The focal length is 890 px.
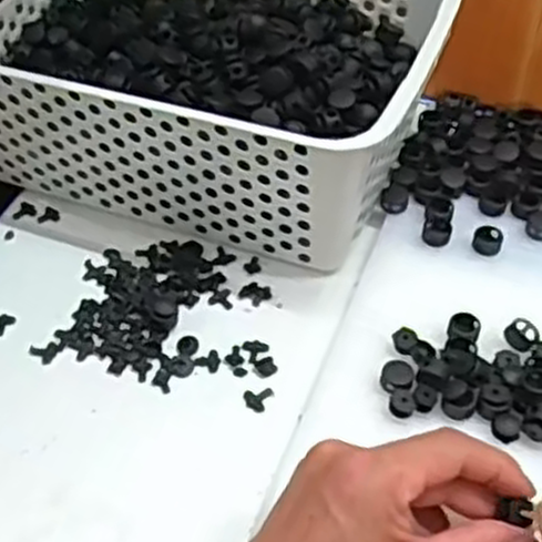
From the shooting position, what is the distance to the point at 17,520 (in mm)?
433

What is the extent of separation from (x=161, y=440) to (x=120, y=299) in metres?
0.098

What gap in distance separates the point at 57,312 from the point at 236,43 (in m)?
0.196

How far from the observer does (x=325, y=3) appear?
0.608 m

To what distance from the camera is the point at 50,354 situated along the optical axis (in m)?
0.499

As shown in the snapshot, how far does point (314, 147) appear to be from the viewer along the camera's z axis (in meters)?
0.455

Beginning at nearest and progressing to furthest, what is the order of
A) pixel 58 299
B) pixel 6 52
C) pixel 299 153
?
pixel 299 153 → pixel 58 299 → pixel 6 52

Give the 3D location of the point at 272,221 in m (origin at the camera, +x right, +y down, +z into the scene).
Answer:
(0.001, -0.029, 0.508)

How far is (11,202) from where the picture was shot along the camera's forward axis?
0.578m

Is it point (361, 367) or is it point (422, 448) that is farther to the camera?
point (361, 367)

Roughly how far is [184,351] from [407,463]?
0.180m

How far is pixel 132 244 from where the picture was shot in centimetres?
55.6

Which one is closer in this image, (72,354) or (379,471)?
(379,471)

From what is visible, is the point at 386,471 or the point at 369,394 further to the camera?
the point at 369,394

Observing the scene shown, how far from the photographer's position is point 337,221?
50.4 centimetres

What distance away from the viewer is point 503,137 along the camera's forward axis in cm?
59.4

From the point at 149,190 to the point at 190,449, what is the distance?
0.543 feet

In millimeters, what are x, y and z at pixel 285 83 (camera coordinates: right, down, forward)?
(8, -109, 515)

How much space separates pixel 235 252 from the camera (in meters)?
0.548

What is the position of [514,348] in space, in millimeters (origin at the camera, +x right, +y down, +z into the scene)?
(131, 42, 482)

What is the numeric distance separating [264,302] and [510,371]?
145 mm

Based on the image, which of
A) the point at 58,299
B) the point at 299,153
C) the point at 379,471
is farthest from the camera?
the point at 58,299

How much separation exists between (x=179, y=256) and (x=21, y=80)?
0.457ft
